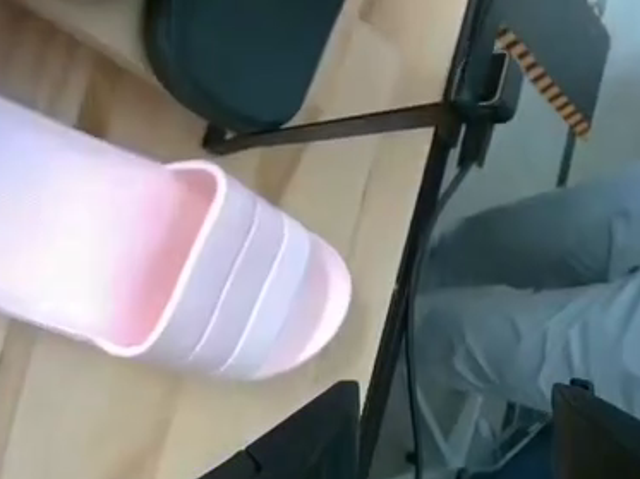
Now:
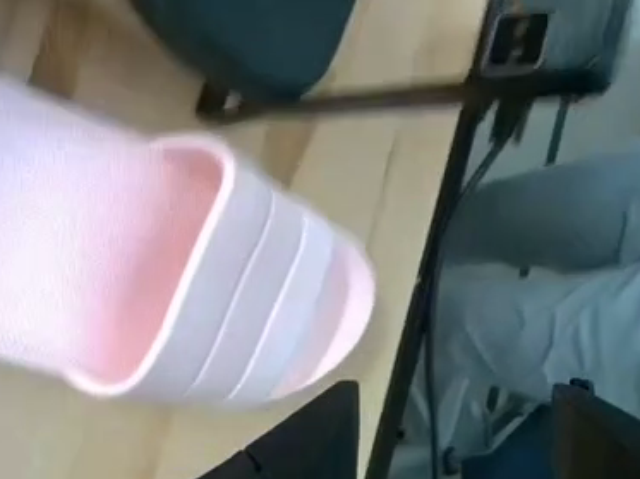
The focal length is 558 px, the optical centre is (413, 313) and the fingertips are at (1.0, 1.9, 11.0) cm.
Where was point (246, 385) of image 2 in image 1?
[238, 359]
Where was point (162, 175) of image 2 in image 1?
[170, 192]
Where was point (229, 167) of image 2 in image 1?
[221, 182]
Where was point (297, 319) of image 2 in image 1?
[281, 307]
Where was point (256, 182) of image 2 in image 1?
[244, 195]
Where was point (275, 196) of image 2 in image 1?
[259, 206]
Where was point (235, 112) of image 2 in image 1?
[232, 144]
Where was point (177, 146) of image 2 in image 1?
[181, 168]
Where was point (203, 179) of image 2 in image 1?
[200, 193]
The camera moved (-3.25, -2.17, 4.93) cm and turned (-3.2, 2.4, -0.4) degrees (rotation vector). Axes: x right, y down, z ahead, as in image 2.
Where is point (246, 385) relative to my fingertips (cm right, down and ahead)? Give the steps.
Same point in image 1: (238, 359)
Lens distortion: small
Corrected for the turn = (238, 359) rotated by (3.2, -2.4, 0.4) degrees = (212, 327)
Disparity in y = 327 − 385 = -58 px
Pixels from centre = 327 − 313 = 14 px
Depth = (focal length × move down − pixels from centre × move ahead) ÷ disparity = (558 × (-2.17) − 14 × 4.93) ÷ (-58) = (-1210.86 − 69.02) ÷ (-58) = -1279.88 ÷ (-58) = 22.1 cm
Right of the camera = (x − centre x) × depth ÷ focal length = (246 − 413) × 22.1 ÷ 558 = -6.6 cm
Down from the camera = (y − centre y) × depth ÷ focal length = (385 − 313) × 22.1 ÷ 558 = 2.9 cm
From the fingertips = (right, down, depth) − fingertips = (-6.6, 2.9, 22.1) − (1.0, 1.9, 11.0) = (-7.6, 1.0, 11.1) cm
Between the fingers? no
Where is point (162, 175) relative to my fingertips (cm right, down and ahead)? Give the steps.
Same point in image 1: (170, 192)
Lens distortion: small
Corrected for the turn = (170, 192) rotated by (3.2, -2.4, 0.4) degrees = (139, 154)
Disparity in x = 139 − 162 = -23 px
Pixels from centre = 139 − 413 = -274 px
Depth = (focal length × move right − pixels from centre × move ahead) ÷ disparity = (558 × (-3.25) − (-274) × 4.93) ÷ (-23) = (-1813.5 − (-1350.82)) ÷ (-23) = -462.68 ÷ (-23) = 20.1 cm
Right of the camera = (x − centre x) × depth ÷ focal length = (162 − 413) × 20.1 ÷ 558 = -9.0 cm
Down from the camera = (y − centre y) × depth ÷ focal length = (175 − 313) × 20.1 ÷ 558 = -5.0 cm
From the fingertips = (right, down, depth) − fingertips = (-9.0, -5.0, 20.1) − (1.0, 1.9, 11.0) = (-10.0, -6.9, 9.1) cm
Between the fingers? no
